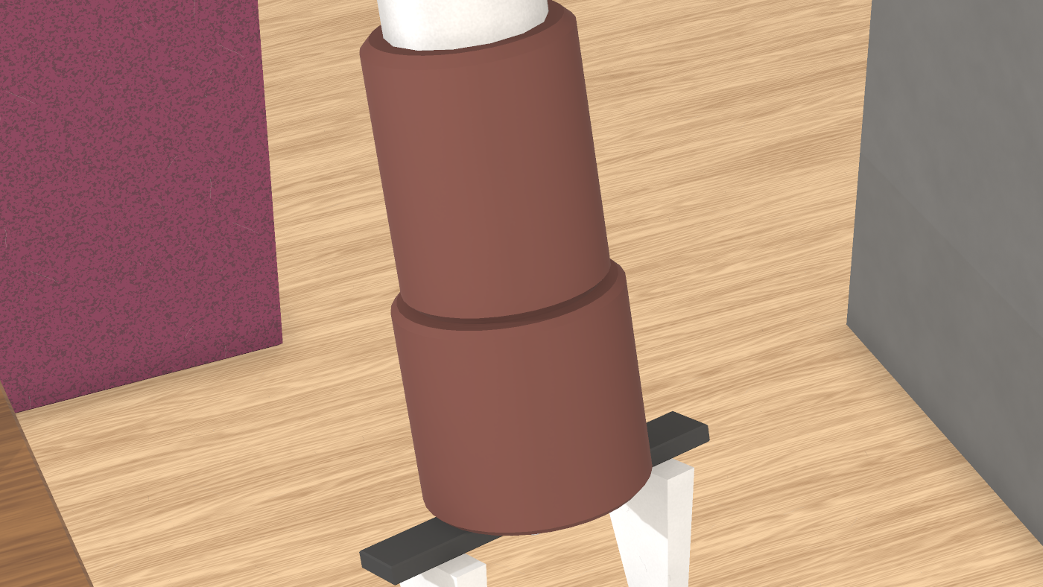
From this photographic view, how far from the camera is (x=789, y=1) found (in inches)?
124.57

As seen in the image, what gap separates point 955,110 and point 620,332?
1628 millimetres

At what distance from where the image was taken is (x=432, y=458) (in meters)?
0.772

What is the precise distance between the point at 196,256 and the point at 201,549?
0.963ft

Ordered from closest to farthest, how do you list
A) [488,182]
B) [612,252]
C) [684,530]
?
[488,182] < [684,530] < [612,252]

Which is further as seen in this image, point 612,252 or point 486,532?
point 612,252

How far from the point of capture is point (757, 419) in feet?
8.339

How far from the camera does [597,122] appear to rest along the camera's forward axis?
9.700 ft

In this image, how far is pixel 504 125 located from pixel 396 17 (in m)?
0.041

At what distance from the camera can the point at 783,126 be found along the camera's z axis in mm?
2948

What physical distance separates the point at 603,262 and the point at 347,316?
1.924 meters

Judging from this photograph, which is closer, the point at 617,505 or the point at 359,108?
the point at 617,505

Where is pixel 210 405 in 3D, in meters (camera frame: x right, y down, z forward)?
(-0.292, 0.105, 2.564)

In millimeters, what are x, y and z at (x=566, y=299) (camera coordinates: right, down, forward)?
(12, 2, 749)

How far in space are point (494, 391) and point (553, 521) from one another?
0.140 ft

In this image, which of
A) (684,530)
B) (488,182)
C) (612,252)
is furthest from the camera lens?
(612,252)

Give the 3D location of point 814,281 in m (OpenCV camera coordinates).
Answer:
(0.292, -0.012, 2.717)

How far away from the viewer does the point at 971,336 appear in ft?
7.931

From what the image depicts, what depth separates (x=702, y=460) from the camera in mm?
2493

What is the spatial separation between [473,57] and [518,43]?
0.043 feet

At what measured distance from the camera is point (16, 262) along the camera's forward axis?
2459 millimetres

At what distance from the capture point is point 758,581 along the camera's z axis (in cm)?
236.1
